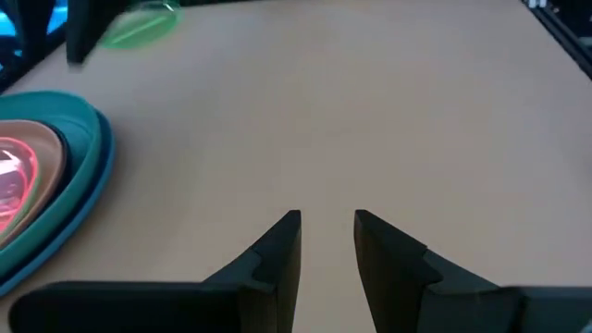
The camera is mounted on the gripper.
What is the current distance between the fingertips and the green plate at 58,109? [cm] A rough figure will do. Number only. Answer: 34
